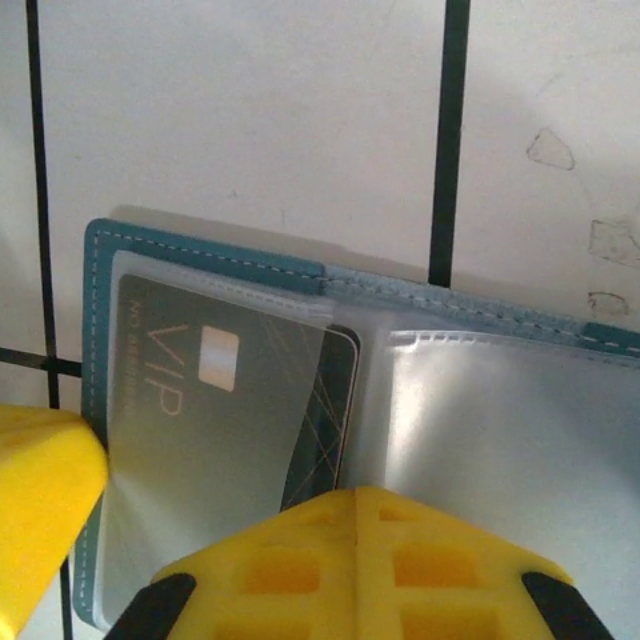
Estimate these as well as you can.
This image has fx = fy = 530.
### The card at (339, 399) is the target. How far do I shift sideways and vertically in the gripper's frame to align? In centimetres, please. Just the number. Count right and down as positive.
[-0.3, -2.0]

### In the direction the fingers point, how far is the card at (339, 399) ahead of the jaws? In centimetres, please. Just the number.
0.8

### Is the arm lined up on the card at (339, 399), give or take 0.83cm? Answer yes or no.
No

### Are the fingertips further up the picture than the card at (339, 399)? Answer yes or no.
No

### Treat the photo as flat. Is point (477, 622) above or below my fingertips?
Below

